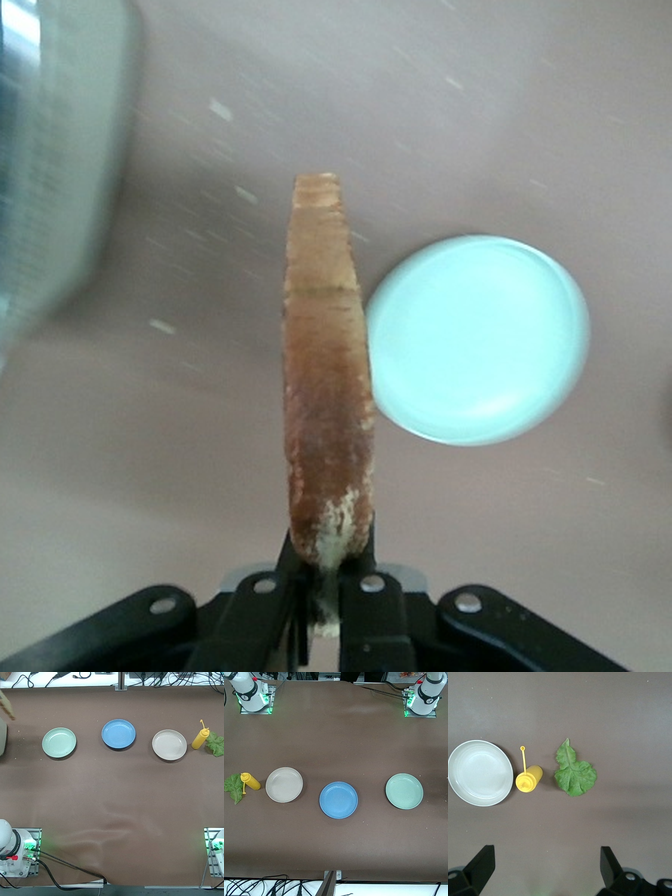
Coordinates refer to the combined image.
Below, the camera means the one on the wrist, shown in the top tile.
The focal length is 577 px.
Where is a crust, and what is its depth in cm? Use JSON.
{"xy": [327, 420], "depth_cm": 11.4}
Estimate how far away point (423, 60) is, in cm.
44.1
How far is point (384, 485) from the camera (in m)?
0.576
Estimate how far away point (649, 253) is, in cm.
51.8
